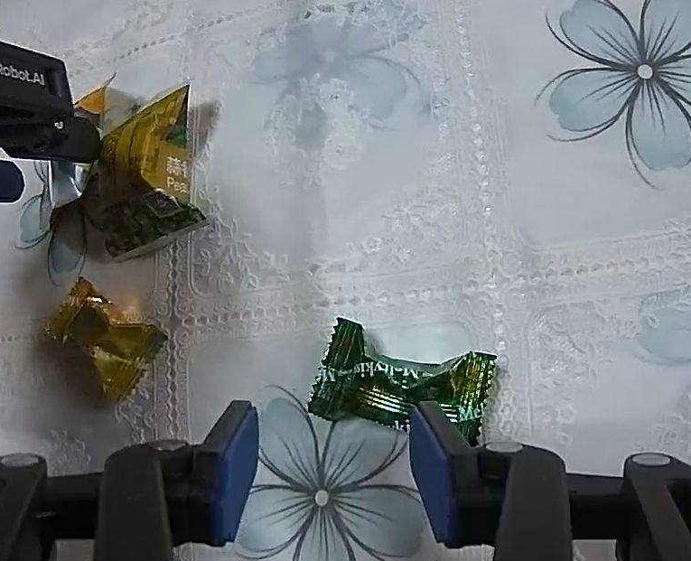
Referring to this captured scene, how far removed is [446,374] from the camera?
204 millimetres

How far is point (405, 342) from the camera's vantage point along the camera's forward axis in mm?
221

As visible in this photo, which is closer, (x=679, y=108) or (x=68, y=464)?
(x=679, y=108)

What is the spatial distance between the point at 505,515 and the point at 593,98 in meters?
0.176

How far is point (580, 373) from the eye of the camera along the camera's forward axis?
0.651 feet

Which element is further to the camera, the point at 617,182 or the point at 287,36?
the point at 287,36

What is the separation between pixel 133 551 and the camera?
6.7cm

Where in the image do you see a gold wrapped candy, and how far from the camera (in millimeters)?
(105, 339), 249 millimeters

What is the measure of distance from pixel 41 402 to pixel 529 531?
260 millimetres

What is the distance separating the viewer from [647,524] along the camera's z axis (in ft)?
0.237

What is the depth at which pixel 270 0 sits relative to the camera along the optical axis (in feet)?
0.896

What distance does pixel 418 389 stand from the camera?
206 millimetres

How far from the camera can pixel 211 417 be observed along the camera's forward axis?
24.3 centimetres

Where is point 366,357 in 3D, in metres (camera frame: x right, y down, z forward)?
(0.007, 0.025, 0.221)

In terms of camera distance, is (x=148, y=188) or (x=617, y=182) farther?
(x=148, y=188)

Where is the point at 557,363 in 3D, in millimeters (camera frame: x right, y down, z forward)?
(66, 26, 202)

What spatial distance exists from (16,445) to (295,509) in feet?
0.475

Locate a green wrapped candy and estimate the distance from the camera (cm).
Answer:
(401, 378), 20.9 cm

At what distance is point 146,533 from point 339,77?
0.695 feet

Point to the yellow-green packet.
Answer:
(144, 175)
